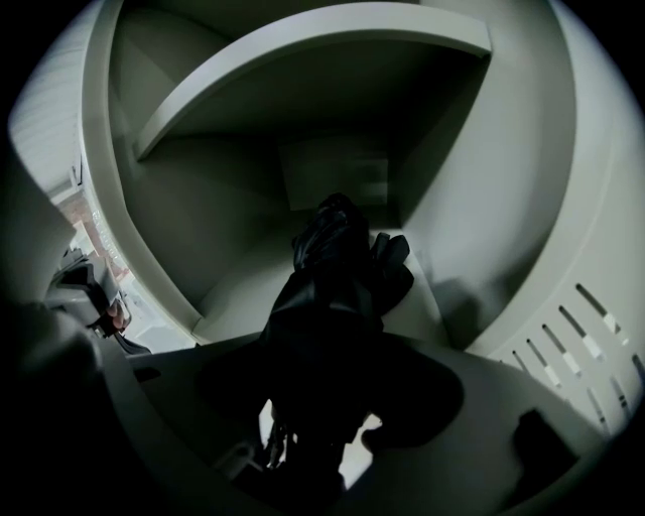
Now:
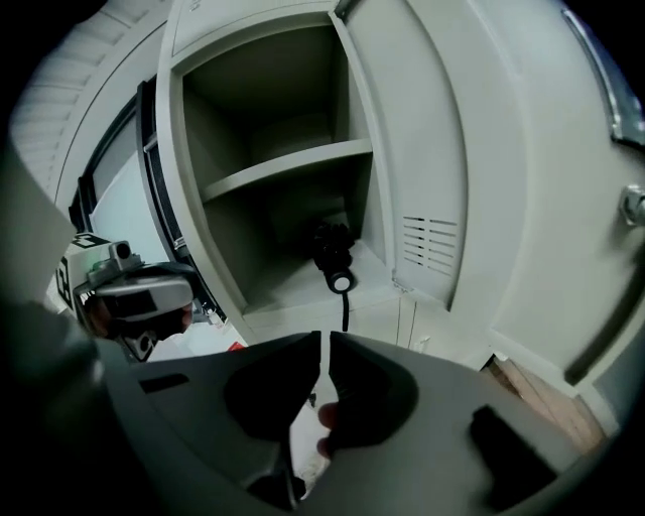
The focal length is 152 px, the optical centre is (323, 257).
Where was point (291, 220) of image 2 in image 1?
[311, 181]
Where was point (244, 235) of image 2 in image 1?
[223, 199]
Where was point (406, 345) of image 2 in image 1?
hidden
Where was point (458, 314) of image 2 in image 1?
out of view
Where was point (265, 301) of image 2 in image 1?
[222, 318]
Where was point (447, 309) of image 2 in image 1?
out of view
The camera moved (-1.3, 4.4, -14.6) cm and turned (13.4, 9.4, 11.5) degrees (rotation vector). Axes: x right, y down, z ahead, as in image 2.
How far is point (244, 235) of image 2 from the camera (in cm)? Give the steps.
In image 1: (223, 199)
Lens distortion: too large to triangulate
Depth by eye ≈ 33.6 cm
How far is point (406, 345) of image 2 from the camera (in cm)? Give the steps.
In image 1: hidden, so can't triangulate
Depth by eye ≈ 28.1 cm
